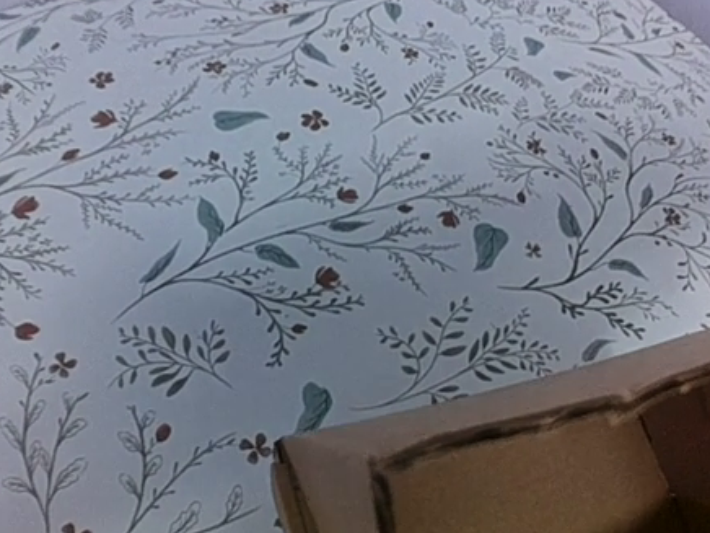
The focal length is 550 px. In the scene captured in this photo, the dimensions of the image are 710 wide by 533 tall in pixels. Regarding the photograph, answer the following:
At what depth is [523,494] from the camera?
0.658 feet

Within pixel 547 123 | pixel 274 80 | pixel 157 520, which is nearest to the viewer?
pixel 157 520

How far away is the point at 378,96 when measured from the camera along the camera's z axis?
0.343 meters

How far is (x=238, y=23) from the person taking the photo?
1.214 ft

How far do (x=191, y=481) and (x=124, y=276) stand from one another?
0.332 feet

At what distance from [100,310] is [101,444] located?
62 mm

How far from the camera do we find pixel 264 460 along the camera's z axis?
0.210 metres

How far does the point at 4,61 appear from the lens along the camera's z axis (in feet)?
1.049

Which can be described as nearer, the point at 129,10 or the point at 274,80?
the point at 274,80

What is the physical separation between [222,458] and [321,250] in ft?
0.365

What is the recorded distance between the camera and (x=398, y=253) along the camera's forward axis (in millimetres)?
277

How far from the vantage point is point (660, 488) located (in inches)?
8.33

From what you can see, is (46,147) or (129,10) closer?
(46,147)

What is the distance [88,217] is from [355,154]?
150 mm

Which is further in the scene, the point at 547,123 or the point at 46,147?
the point at 547,123

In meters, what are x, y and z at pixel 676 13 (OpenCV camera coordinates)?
(0.412, -0.330, 0.585)

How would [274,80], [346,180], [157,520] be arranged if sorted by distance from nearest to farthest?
[157,520] → [346,180] → [274,80]

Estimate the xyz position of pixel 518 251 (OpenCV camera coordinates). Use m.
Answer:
(0.088, -0.008, 0.290)

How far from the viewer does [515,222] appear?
30.2cm

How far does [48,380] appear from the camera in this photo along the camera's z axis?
21.1cm

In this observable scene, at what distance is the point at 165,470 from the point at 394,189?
185mm

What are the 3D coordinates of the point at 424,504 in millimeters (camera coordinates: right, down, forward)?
(25, 88, 192)

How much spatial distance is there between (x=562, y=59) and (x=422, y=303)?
0.916ft
